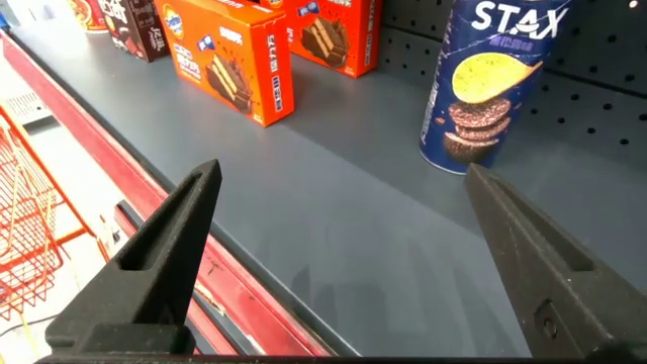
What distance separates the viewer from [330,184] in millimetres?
302

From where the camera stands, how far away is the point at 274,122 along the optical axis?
366 millimetres

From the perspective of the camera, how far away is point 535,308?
0.09 metres

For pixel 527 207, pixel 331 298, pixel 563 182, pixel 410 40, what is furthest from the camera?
pixel 410 40

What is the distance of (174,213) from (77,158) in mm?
2072

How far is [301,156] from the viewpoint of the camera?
1.077 feet

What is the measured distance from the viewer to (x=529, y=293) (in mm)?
90

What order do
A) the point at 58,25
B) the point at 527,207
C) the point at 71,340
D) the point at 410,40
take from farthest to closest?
1. the point at 58,25
2. the point at 410,40
3. the point at 527,207
4. the point at 71,340

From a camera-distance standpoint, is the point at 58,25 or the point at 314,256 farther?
the point at 58,25

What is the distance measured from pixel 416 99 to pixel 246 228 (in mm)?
255

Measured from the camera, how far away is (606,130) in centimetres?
32.7

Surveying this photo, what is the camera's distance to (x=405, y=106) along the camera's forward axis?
38.8 cm

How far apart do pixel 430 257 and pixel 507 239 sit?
15.8 cm

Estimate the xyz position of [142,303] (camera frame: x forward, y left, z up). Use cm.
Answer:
(7.1, 3.9, -2.6)

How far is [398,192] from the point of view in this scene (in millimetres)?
295

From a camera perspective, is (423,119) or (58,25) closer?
(423,119)

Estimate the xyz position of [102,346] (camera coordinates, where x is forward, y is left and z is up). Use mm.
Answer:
(61, 41, -31)

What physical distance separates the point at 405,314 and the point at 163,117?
0.32 meters

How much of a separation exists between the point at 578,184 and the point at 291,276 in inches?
10.74

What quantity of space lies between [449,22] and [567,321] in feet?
0.77

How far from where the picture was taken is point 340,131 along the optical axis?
35.6cm

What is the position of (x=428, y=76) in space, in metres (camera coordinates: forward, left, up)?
(0.412, -0.128, 0.129)

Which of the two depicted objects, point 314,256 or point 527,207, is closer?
point 527,207
